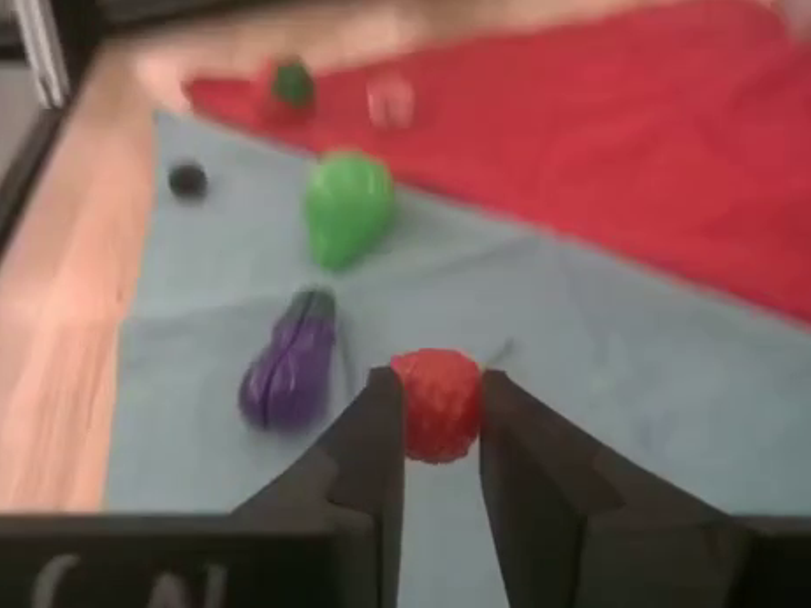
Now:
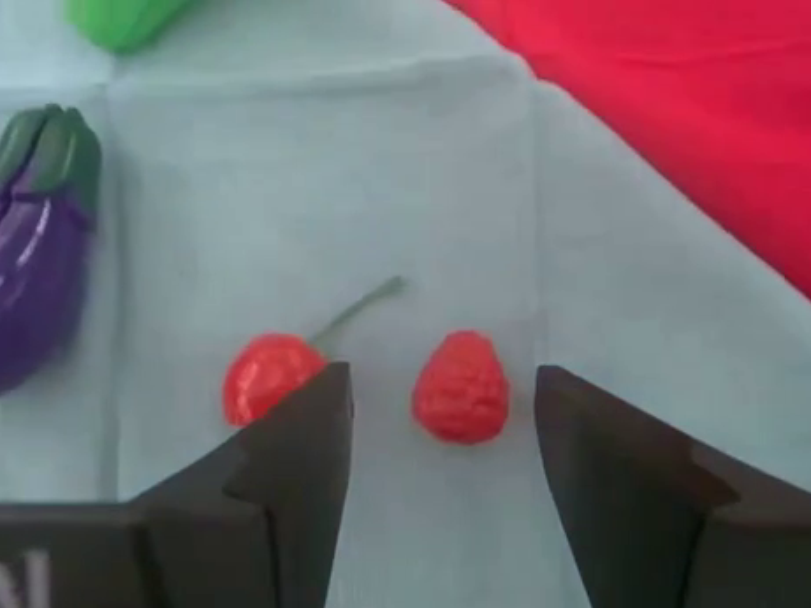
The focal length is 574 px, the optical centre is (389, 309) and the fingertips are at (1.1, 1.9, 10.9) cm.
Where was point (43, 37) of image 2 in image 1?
[294, 270]
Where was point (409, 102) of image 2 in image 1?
[492, 263]
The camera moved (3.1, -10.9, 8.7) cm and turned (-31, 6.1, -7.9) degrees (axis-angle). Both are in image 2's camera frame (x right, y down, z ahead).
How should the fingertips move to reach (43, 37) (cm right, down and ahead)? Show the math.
In image 1: (294, 270)
Lens distortion: small
Corrected for the turn = (294, 270) rotated by (31, -6.1, 7.9) degrees = (232, -120)
Disparity in x = 232 - 43 = 189 px
Pixels from centre = 232 - 389 = -157 px
Depth = (focal length * move right - pixels from centre * move ahead) / disparity = (574 * 3.1 - (-157) * 8.7) / 189 = (1779.4 - (-1365.9)) / 189 = 3145.3 / 189 = 16.6 cm
Right of the camera ~ -10.1 cm
Down from the camera ~ -8.0 cm
Offset = (right, down, depth) - fingertips = (-10.1, -8.0, 16.6) - (1.1, 1.9, 10.9) = (-11.2, -9.9, 5.7) cm
Would closing now pinch that exact spot? no
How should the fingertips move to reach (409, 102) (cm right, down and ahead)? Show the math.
In image 1: (492, 263)
Lens distortion: small
Corrected for the turn = (492, 263) rotated by (31, -6.1, 7.9) degrees = (475, -82)
Disparity in y = -82 - 102 = -184 px
Pixels from centre = -82 - 309 = -391 px
Depth = (focal length * move down - pixels from centre * move ahead) / disparity = (574 * (-10.9) - (-391) * 8.7) / (-184) = (-6256.6 - (-3401.7)) / (-184) = -2854.9 / (-184) = 15.5 cm
Right of the camera = (x - centre x) * depth / focal length = (409 - 389) * 15.5 / 574 = 0.5 cm
Down from the camera = (y - centre y) * depth / focal length = (102 - 309) * 15.5 / 574 = -5.6 cm
Offset = (right, down, depth) - fingertips = (0.5, -5.6, 15.5) - (1.1, 1.9, 10.9) = (-0.6, -7.5, 4.6) cm
Would closing now pinch that exact spot? no
